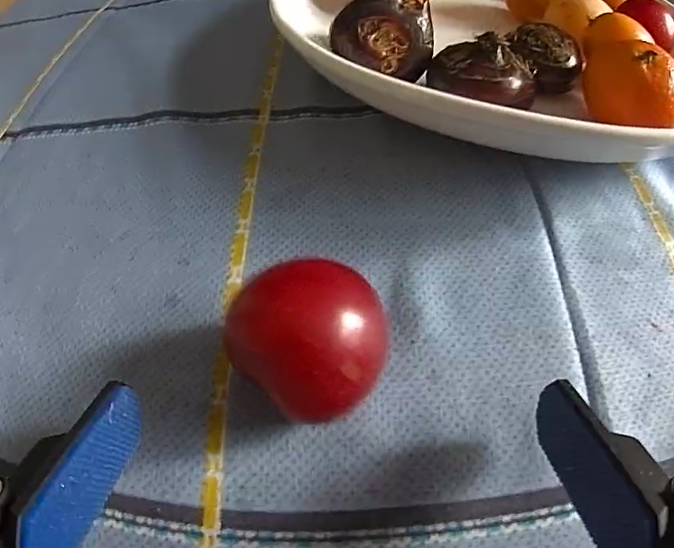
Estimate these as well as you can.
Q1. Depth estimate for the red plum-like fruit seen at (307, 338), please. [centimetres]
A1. 10.3 cm

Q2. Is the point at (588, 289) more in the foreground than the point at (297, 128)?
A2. yes

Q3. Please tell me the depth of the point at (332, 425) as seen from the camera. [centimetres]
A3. 12.5 cm

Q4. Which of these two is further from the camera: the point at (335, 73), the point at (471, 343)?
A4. the point at (335, 73)

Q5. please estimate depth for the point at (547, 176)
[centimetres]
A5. 17.5 cm

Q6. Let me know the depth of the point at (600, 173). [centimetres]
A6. 17.6 cm

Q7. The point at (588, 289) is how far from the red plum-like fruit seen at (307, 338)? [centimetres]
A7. 9.8 cm

